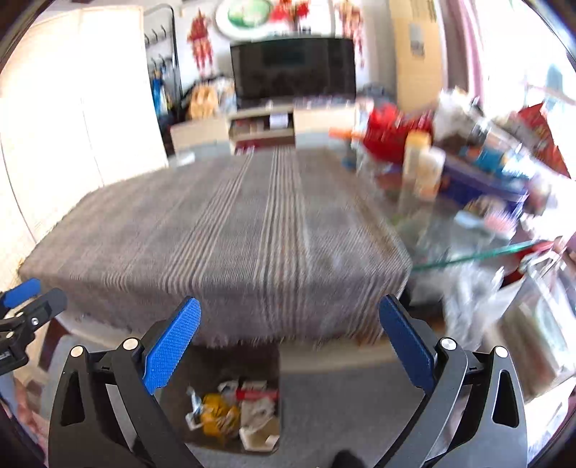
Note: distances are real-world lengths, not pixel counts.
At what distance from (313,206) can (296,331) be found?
0.186 meters

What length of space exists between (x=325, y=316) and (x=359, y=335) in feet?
0.254

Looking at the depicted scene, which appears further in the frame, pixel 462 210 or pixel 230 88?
pixel 230 88

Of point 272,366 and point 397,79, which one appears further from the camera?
point 397,79

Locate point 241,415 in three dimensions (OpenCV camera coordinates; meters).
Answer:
(-0.092, 0.359, 0.330)

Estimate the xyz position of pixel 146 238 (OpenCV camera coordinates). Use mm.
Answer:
(-232, 2, 313)

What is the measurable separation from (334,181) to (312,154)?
19.7 centimetres

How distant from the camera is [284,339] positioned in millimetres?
304

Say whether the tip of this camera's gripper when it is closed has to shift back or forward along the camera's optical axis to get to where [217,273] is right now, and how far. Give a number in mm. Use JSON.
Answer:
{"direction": "forward", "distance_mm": 109}

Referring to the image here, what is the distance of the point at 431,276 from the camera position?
333 mm

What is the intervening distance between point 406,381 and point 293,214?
1.589 feet

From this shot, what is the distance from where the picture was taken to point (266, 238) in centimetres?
28.4

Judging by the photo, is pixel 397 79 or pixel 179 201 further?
pixel 397 79

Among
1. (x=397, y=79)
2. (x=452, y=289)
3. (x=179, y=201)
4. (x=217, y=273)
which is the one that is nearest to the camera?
(x=217, y=273)

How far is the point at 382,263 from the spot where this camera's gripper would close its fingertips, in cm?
14.2

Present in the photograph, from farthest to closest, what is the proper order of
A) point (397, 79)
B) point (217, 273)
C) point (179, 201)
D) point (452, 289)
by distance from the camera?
point (397, 79) → point (179, 201) → point (452, 289) → point (217, 273)

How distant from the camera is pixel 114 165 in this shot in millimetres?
859

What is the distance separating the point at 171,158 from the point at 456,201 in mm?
1703

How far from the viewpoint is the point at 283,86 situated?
160.4 cm

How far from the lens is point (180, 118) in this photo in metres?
1.716

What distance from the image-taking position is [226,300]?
9.52 inches

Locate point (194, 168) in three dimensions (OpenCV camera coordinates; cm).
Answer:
(-27.6, -20.2, 59.3)

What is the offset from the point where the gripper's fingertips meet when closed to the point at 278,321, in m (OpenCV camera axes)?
(-0.013, 0.072, 0.141)

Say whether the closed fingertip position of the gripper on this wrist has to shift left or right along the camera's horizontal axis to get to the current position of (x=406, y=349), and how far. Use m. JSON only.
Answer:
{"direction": "right", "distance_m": 0.049}

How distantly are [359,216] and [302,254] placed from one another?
112mm

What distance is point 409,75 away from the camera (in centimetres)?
123.9

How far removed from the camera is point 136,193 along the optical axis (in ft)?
1.640
